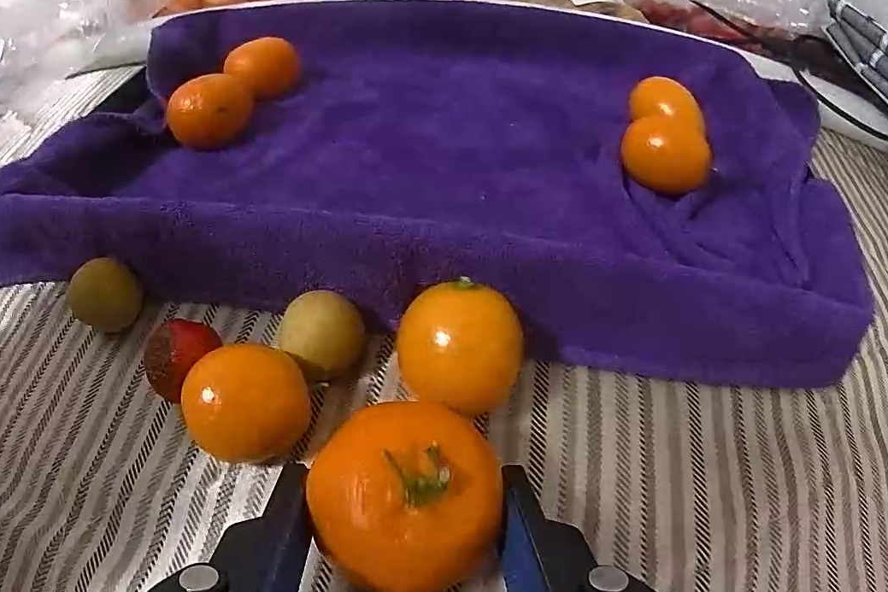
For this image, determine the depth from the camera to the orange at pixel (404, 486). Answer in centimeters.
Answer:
Depth: 9.4 centimeters.
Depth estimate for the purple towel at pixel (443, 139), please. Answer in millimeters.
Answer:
Estimated at 218 millimeters.
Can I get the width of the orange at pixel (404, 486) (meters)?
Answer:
Close to 0.040 meters.
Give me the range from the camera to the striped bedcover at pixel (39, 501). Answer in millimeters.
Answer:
The striped bedcover at pixel (39, 501) sits about 132 millimeters away.
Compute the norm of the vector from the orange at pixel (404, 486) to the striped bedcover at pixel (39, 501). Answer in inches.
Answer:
I get 4.9 inches.
